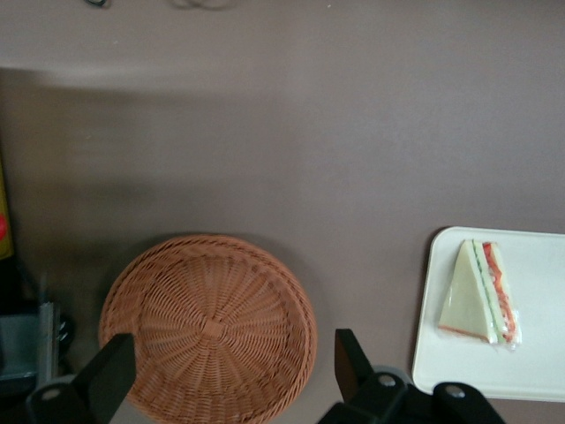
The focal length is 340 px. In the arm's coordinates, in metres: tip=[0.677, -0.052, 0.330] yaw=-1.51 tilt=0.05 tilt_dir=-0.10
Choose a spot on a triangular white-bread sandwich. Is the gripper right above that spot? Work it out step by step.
Triangular white-bread sandwich: pixel (478, 309)
Spot straight below the gripper: (273, 226)
Gap right in the picture ≈ 0.284 m
Gap up in the picture ≈ -0.116 m
Picture right, in the arm's axes = (cos(yaw), sin(yaw)) = (cos(-1.51), sin(-1.51)) = (0.061, -0.998)
Picture up, in the arm's axes = (-sin(yaw), cos(yaw)) = (0.998, 0.061)
Move = gap right × picture right + gap up × picture up = 0.284 × (0.061, -0.998) + (-0.116) × (0.998, 0.061) = (-0.098, -0.291) m
Target = tip + move = (0.677, -0.052) + (-0.098, -0.291) = (0.579, -0.343) m
Distance to move = √((-0.098)² + (-0.291)²) = 0.307 m
Lined up (within 0.02 m)? 0.307 ≥ 0.02, so no
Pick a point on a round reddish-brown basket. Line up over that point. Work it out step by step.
Round reddish-brown basket: pixel (218, 317)
Spot straight below the gripper: (273, 226)
Gap right in the picture ≈ -0.081 m
Gap up in the picture ≈ -0.131 m
Picture right, in the arm's axes = (cos(yaw), sin(yaw)) = (cos(-1.51), sin(-1.51)) = (0.061, -0.998)
Picture up, in the arm's axes = (-sin(yaw), cos(yaw)) = (0.998, 0.061)
Move = gap right × picture right + gap up × picture up = -0.081 × (0.061, -0.998) + (-0.131) × (0.998, 0.061) = (-0.136, 0.073) m
Target = tip + move = (0.677, -0.052) + (-0.136, 0.073) = (0.541, 0.021) m
Distance to move = √((-0.136)² + 0.073²) = 0.154 m
Lined up to begin with (within 0.02 m)? 0.154 ≥ 0.02, so no
